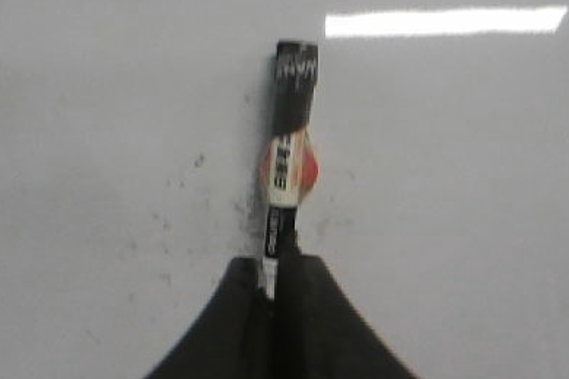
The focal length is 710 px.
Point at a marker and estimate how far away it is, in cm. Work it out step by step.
Pixel: (289, 163)
Edges: (260, 169), (317, 169)
Apparent size = 317 - 260 = 57 px
True size: about 2.8 cm
Distance = focal length * true size / apparent size = 710 * 2.8 / 57 = 34.9 cm
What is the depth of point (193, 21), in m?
0.360
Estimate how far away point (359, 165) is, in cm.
36.9
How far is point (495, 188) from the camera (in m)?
0.371
